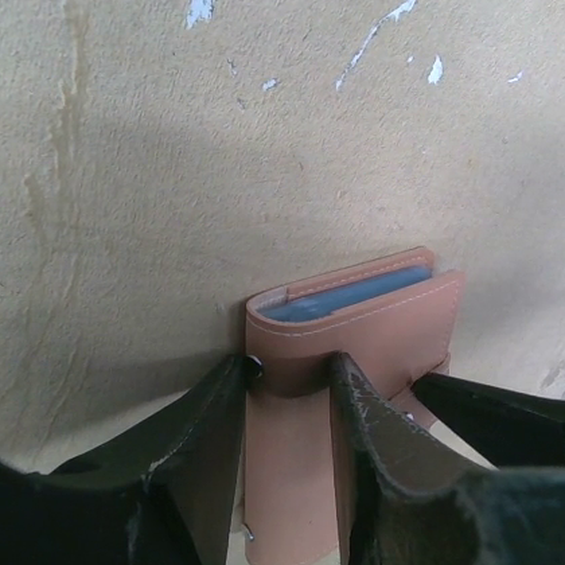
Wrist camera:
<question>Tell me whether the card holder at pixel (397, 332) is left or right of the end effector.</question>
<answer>right</answer>
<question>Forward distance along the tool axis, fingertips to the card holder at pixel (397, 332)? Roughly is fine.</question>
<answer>roughly 14 millimeters</answer>
